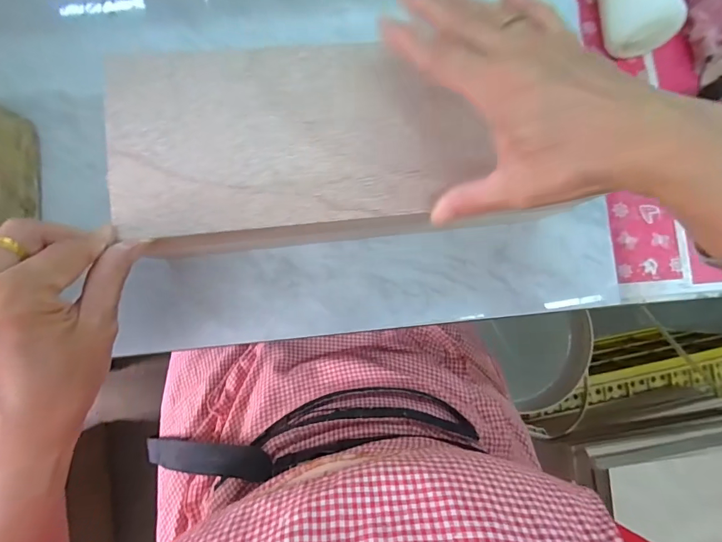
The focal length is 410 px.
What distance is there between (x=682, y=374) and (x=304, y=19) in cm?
90.0

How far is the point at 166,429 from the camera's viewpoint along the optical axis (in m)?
0.432

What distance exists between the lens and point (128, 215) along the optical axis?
0.855ft

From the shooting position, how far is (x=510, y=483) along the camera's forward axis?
0.196 metres

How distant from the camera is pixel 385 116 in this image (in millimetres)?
283

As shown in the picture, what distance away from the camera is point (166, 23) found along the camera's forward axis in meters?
0.365

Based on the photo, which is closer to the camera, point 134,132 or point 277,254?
point 134,132

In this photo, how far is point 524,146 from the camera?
0.221 m

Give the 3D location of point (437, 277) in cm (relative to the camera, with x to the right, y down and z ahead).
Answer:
(6.9, 0.6, 36.5)

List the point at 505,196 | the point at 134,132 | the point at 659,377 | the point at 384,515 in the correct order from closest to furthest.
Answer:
the point at 384,515
the point at 505,196
the point at 134,132
the point at 659,377

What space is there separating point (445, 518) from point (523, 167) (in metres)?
0.179

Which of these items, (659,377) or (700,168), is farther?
(659,377)

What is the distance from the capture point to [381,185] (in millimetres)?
281

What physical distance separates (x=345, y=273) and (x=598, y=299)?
24.1 cm

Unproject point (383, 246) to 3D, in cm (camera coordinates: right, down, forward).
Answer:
(2.0, -2.2, 36.4)

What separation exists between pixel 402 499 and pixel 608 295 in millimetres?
305

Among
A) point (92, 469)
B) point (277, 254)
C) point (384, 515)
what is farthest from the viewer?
point (92, 469)

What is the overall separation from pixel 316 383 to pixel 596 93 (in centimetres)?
30.9

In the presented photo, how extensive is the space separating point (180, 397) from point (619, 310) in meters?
1.097

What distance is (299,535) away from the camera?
174 millimetres

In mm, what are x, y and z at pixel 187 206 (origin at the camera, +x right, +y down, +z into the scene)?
(-112, -42, 263)

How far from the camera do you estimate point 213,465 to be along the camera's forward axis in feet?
1.116

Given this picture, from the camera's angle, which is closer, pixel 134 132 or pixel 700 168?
pixel 700 168
